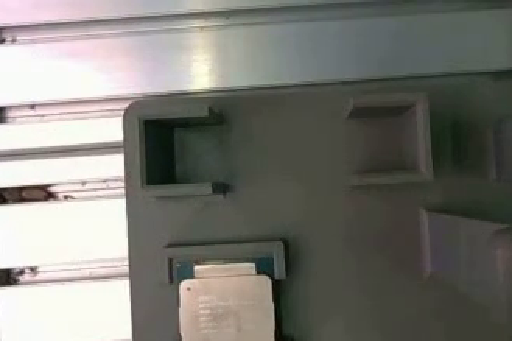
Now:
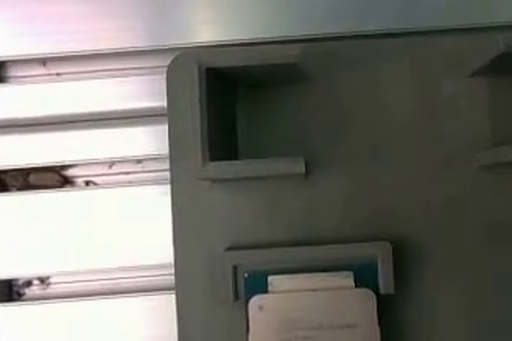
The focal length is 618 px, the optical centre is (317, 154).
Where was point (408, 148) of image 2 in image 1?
[301, 172]
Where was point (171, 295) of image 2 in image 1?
[126, 280]
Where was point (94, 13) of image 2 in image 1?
[69, 71]
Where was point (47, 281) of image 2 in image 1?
[36, 270]
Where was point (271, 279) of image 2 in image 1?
[196, 268]
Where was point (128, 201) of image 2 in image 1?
[95, 211]
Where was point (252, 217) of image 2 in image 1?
[185, 223]
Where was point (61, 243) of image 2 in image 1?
[45, 242]
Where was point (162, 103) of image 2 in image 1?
[120, 138]
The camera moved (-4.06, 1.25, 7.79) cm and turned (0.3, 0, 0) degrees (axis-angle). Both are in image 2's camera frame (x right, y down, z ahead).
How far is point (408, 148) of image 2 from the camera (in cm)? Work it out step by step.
Match in image 1: (301, 172)
Lens distortion: small
Corrected for the turn = (301, 172) rotated by (-0.3, 0, 0) degrees = (301, 175)
Parallax in x = 301 - 408 = -107 px
Pixels from centre = 301 - 317 = -16 px
Depth = (focal length * move right - pixels from centre * move ahead) / parallax = (618 * (-4.06) - (-16) * 7.79) / (-107) = (-2509.08 - (-124.64)) / (-107) = -2384.44 / (-107) = 22.3 cm
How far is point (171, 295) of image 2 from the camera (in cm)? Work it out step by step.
Match in image 1: (126, 280)
Lens distortion: small
Corrected for the turn = (126, 280) rotated by (-0.3, 0, 0) degrees = (126, 283)
Parallax in x = 126 - 171 = -45 px
Pixels from centre = 126 - 317 = -191 px
Depth = (focal length * move right - pixels from centre * move ahead) / parallax = (618 * (-4.06) - (-191) * 7.79) / (-45) = (-2509.08 - (-1487.89)) / (-45) = -1021.19 / (-45) = 22.7 cm
